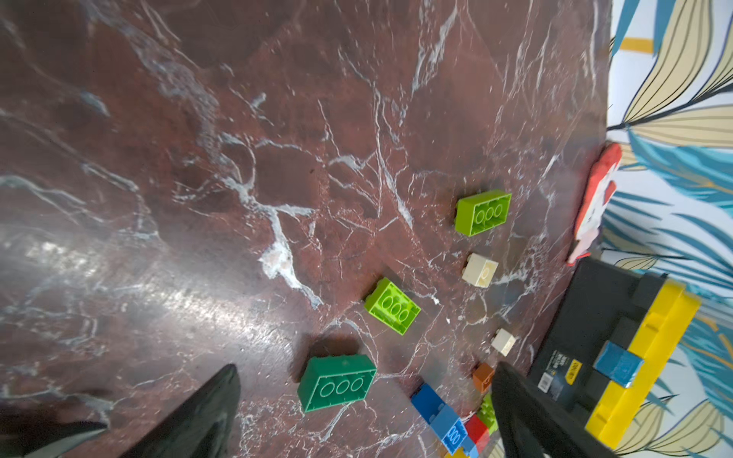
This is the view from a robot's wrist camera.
How much approach distance remains between the fingertips and the lime green brick seen at 390,306 (cm)?
Answer: Approx. 12.1cm
Q: lateral offset of the lime green brick seen at 390,306 from the end effector's fingertips. Answer in cm.
Answer: 2.3cm to the right
